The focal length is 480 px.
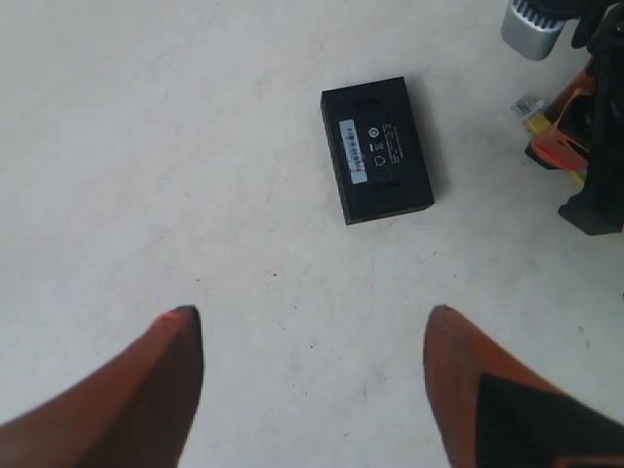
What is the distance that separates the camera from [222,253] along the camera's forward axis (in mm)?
299

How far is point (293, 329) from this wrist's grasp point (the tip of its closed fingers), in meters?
0.177

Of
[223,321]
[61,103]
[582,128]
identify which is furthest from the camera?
[61,103]

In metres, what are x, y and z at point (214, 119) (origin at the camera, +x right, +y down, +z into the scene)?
(-0.063, -0.061, 0.314)

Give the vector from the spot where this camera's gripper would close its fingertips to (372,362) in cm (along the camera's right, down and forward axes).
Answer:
(3.5, 5.8, 17.0)

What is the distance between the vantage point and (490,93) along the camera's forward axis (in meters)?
0.322

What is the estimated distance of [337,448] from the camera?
281mm

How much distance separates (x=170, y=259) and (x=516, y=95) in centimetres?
25.0

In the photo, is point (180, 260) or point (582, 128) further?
point (180, 260)

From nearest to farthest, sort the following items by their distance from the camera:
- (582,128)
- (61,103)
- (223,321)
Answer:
(582,128)
(223,321)
(61,103)

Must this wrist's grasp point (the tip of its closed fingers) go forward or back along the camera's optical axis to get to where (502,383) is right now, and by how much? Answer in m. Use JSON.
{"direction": "back", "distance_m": 0.037}

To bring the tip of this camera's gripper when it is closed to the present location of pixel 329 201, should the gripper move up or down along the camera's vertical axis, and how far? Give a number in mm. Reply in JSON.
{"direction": "up", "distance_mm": 39}

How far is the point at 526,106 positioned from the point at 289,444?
0.854 ft

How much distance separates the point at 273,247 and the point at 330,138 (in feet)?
0.251

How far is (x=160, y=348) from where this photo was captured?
0.092 metres

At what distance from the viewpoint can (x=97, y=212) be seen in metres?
0.302

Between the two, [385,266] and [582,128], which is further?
[385,266]

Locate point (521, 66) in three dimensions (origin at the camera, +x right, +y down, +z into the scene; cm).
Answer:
(14.1, -9.8, 32.6)

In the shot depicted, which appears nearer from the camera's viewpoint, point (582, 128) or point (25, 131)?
point (582, 128)

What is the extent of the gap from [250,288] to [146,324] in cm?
6.5

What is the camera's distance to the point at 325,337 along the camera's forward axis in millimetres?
291

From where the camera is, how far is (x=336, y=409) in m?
0.284

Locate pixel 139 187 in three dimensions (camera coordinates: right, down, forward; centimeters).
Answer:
(-10.9, -1.6, 30.5)

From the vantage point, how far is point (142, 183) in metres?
0.305

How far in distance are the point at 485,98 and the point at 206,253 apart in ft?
0.684

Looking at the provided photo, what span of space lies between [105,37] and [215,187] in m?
0.127

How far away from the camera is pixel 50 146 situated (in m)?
0.308
